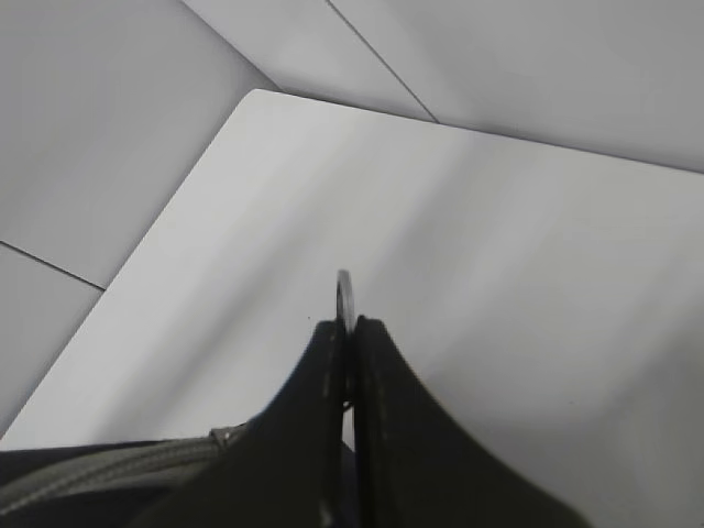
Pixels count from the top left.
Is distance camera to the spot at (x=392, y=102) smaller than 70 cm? yes
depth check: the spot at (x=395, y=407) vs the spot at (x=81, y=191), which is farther Between the spot at (x=395, y=407) and the spot at (x=81, y=191), the one lying at greater depth is the spot at (x=81, y=191).
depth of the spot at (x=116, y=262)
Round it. Seen from the camera, the spot at (x=116, y=262) lies at a depth of 72 cm.
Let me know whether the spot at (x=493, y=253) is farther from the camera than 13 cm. yes
